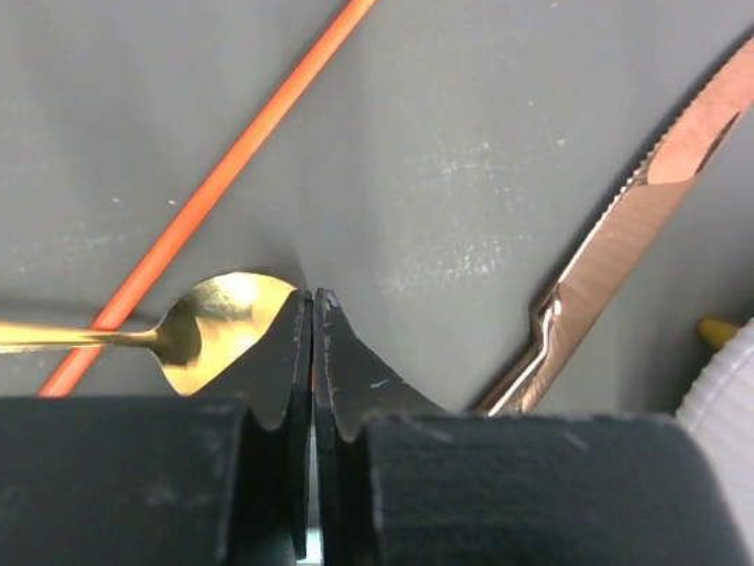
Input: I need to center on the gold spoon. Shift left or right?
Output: Left.
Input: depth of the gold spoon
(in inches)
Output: Roughly 6.2 inches.
